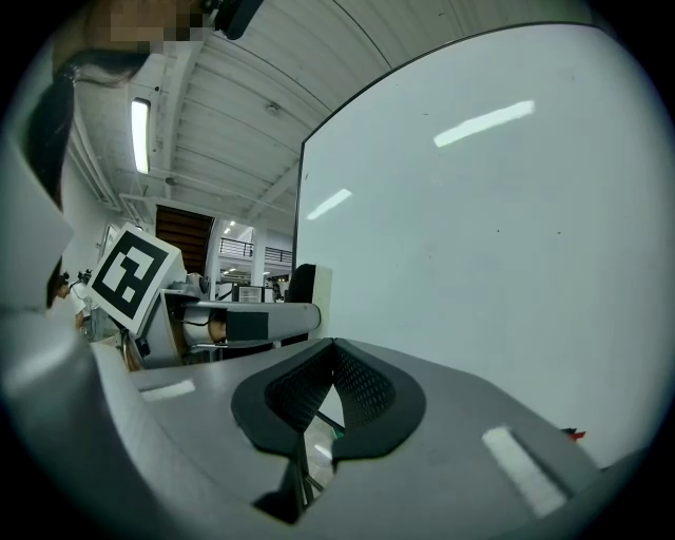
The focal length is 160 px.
Please estimate how far the surface at x=269, y=164 lies from the surface at x=371, y=271. Use centimetres.
Answer: They're about 194.8 centimetres apart.
Depth reading at the surface at x=378, y=335? Use centimetres.
Answer: Roughly 21.8 centimetres.
How long would a straight line from the surface at x=345, y=285 to the surface at x=378, y=335 be? Use centimetres.
Answer: My estimate is 10.0 centimetres.
is the surface at x=269, y=164 behind the surface at x=371, y=271 depth-wise
Reply YES or NO.
Answer: YES
How far away from the viewer does the surface at x=345, y=285 sit? Use centimetres.
Answer: It's about 27.3 centimetres away.
